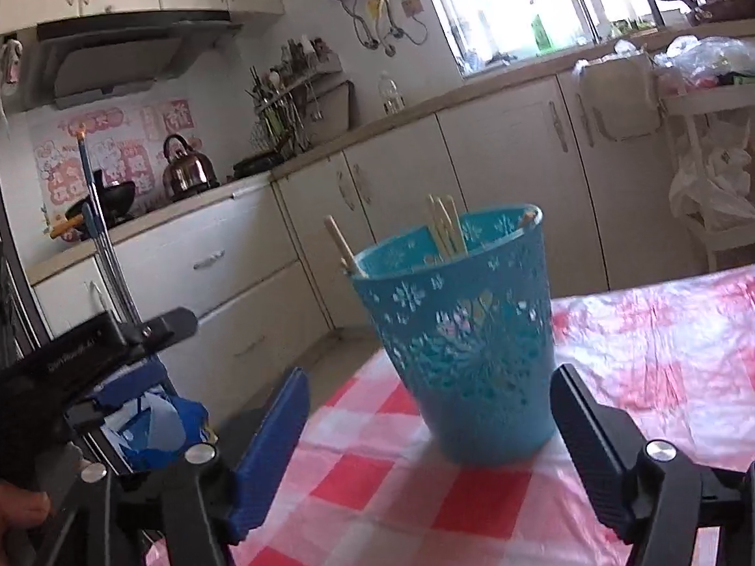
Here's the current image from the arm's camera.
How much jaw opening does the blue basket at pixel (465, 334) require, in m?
0.106 metres

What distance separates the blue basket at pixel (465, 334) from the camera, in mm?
218 millimetres

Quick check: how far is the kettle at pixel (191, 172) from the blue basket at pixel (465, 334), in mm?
1600 millimetres

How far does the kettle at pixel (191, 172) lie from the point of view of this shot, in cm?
139.0 centimetres

